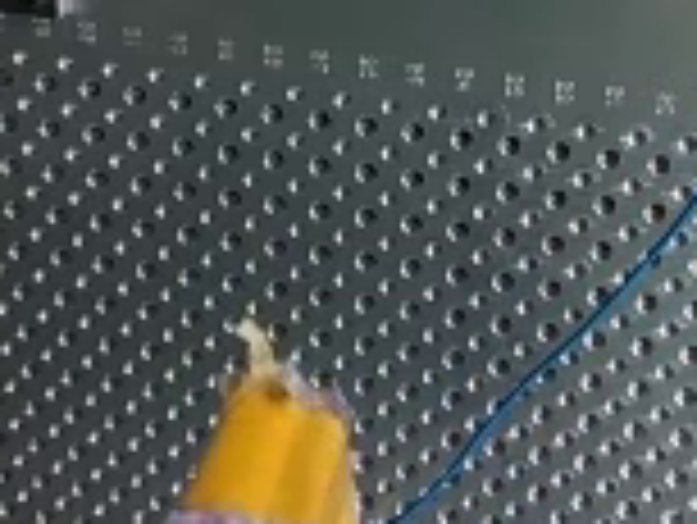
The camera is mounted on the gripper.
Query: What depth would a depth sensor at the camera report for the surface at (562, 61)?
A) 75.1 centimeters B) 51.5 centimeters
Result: B
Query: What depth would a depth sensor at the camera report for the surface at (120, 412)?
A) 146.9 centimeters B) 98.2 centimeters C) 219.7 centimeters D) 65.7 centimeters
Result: D
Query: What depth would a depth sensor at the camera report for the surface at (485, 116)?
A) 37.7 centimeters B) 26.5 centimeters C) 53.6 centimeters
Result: C
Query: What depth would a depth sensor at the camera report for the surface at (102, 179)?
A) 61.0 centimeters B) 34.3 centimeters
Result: A
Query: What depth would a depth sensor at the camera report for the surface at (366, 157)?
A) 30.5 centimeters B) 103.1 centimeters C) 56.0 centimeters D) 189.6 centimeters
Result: C
